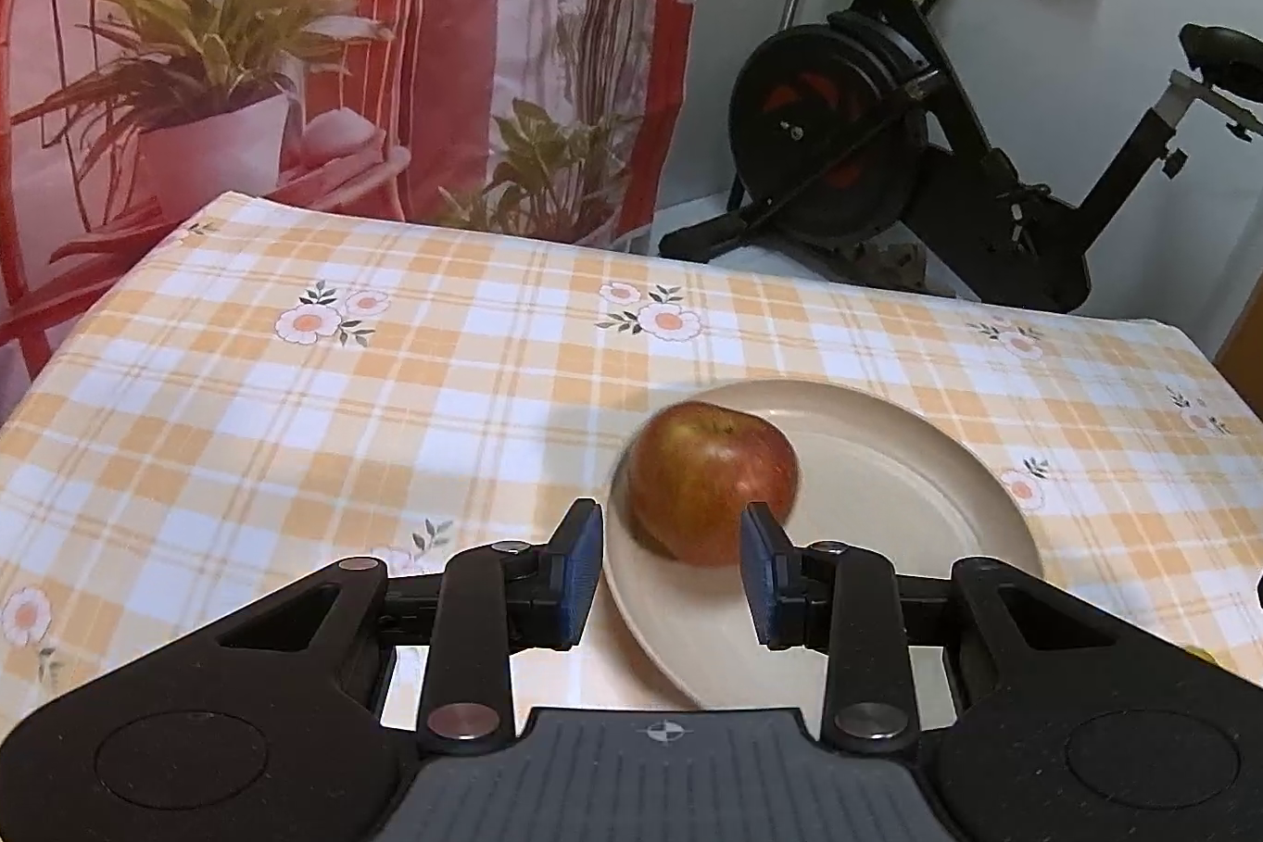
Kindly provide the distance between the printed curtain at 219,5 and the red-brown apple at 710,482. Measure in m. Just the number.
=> 0.498
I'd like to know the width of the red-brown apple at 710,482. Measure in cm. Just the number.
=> 6.6
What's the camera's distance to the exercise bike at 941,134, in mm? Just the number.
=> 1248
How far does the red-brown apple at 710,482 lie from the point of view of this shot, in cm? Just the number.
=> 24.4
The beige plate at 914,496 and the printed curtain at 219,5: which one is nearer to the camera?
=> beige plate
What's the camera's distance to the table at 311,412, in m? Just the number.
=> 0.307
